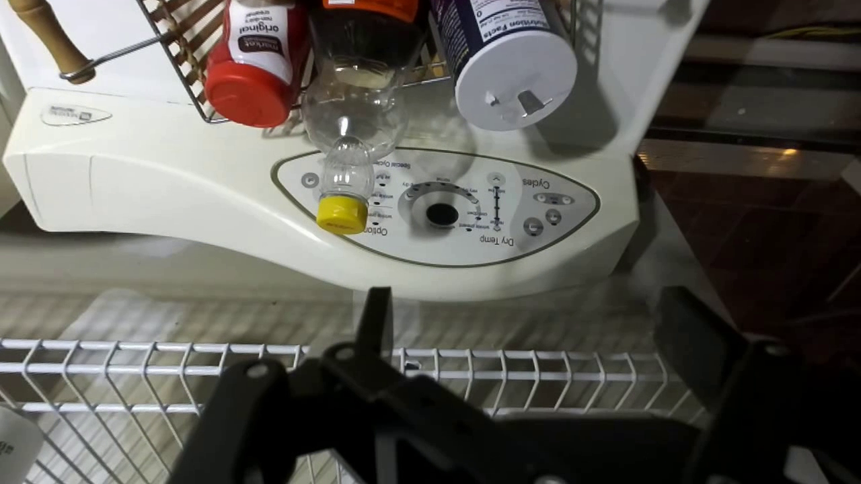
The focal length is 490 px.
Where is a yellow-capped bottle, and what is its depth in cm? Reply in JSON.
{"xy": [342, 214], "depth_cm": 34.2}
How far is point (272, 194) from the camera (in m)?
0.515
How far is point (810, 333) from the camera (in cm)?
197.2
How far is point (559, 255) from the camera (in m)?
0.550
